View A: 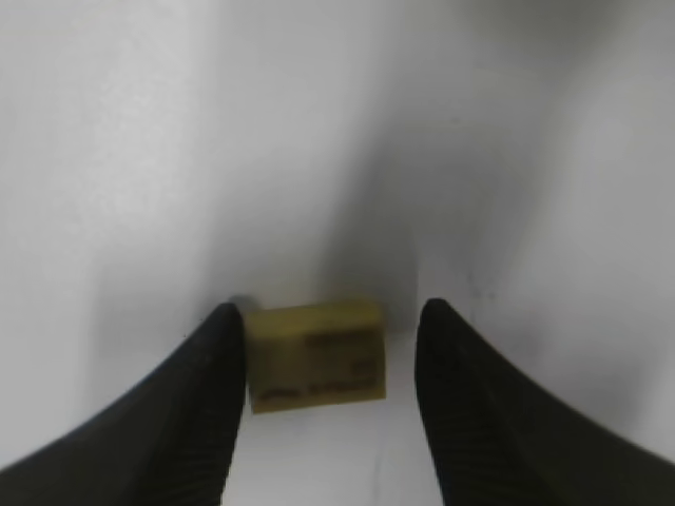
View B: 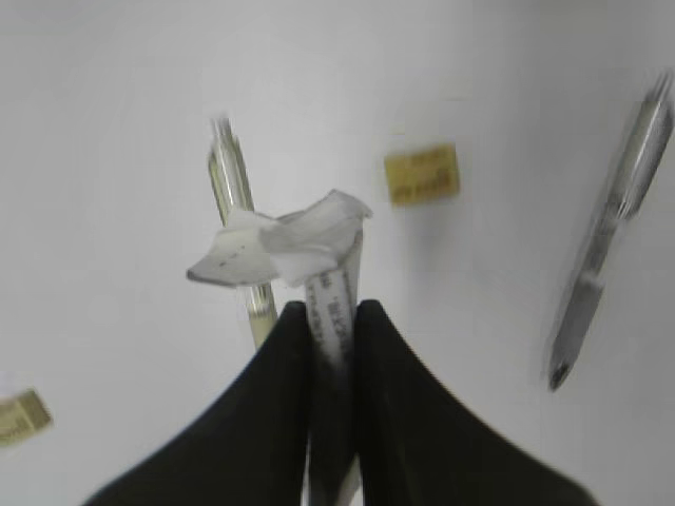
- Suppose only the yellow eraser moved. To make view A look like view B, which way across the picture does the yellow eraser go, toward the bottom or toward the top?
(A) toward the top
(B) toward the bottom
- (A) toward the top
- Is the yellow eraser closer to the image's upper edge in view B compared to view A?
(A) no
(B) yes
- (B) yes
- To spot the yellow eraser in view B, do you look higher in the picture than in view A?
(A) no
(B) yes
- (B) yes
